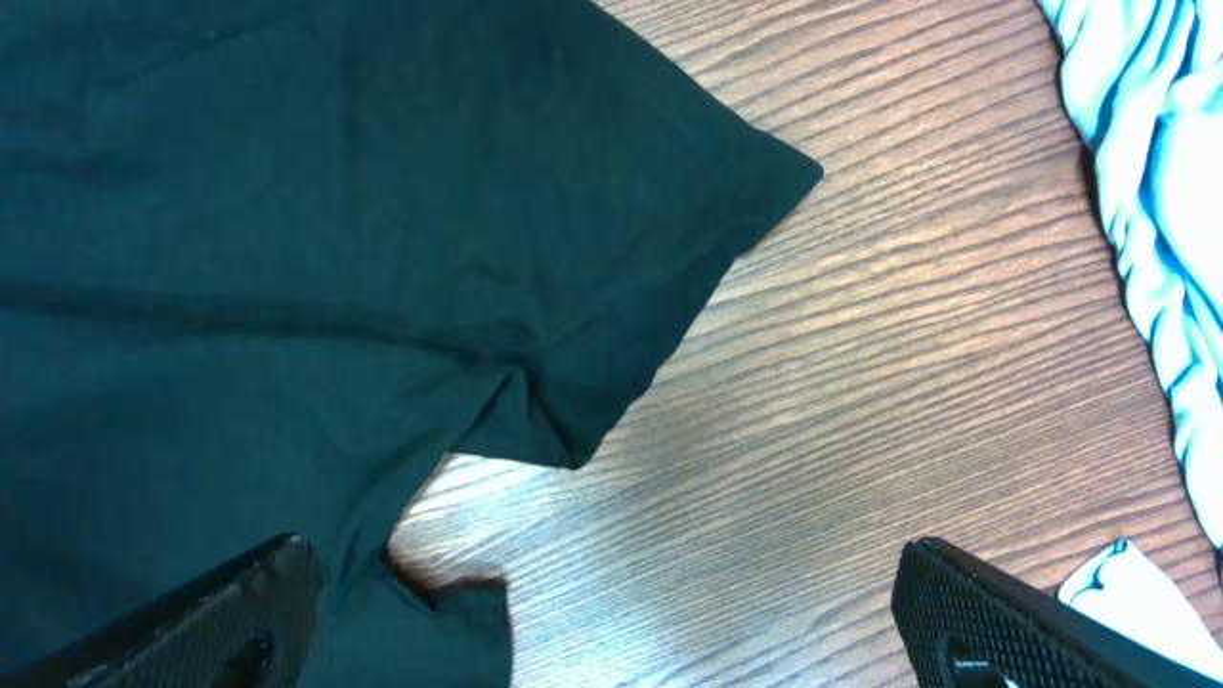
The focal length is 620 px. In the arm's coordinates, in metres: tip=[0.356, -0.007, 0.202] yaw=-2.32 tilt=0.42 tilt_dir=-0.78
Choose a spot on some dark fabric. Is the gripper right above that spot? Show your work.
Dark fabric: at (385, 216)
Spot straight below the gripper: (602, 408)
Gap right in the image ≈ -0.108 m
Gap up in the image ≈ 0.094 m
Image right, in the arm's axes = (cos(yaw), sin(yaw)) = (cos(-2.32), sin(-2.32)) = (-0.681, -0.732)
Image up, in the arm's axes = (-sin(yaw), cos(yaw)) = (0.732, -0.681)
Move = gap right * image right + gap up * image up = -0.108 * (-0.681, -0.732) + 0.094 * (0.732, -0.681) = (0.142, 0.015) m
Goal = tip + move = (0.356, -0.007) + (0.142, 0.015) = (0.498, 0.008) m
Length of the move = sqrt(0.142^2 + 0.015^2) = 0.143 m
Lined up (within 0.02 m)? 0.143 >= 0.02, so no
